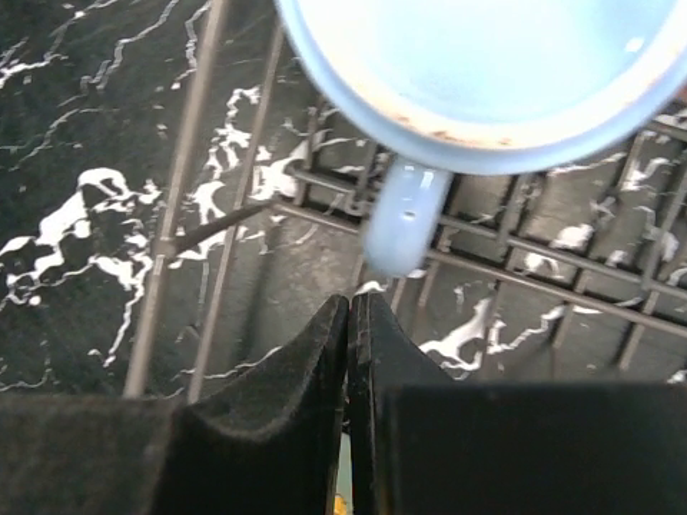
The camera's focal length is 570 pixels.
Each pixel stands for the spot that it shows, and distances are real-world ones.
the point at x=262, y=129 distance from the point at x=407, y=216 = 107 mm
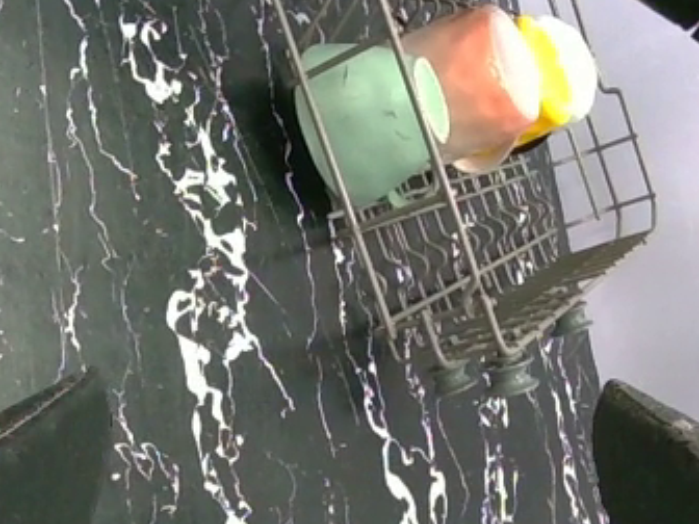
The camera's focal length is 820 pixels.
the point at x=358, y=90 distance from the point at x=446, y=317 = 186 mm
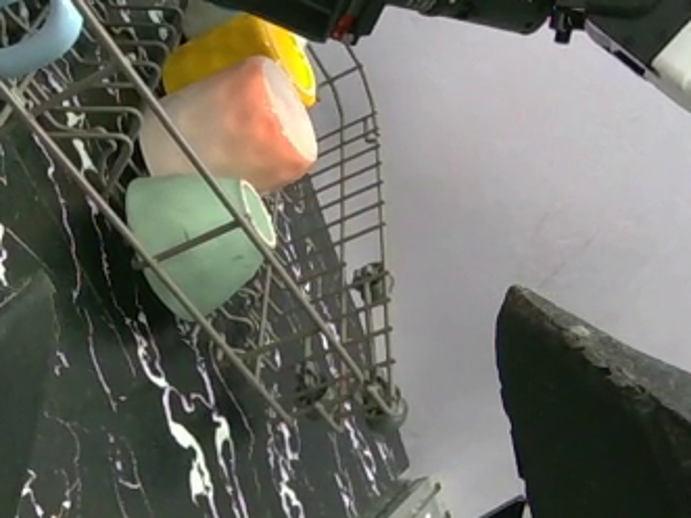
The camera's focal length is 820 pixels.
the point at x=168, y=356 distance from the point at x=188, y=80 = 200 mm
